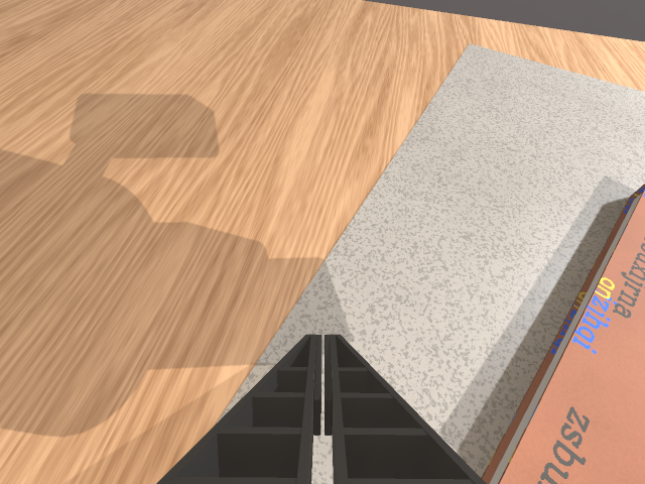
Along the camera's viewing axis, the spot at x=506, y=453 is 9.6 centimeters out.
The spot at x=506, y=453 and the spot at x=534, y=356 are 3.6 centimeters apart.
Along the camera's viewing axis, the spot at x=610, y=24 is 40.7 centimeters out.
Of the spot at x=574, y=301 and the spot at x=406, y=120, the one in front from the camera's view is the spot at x=574, y=301.
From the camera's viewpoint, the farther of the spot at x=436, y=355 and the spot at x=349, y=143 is the spot at x=349, y=143.
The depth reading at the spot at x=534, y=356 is 11.5 centimeters.
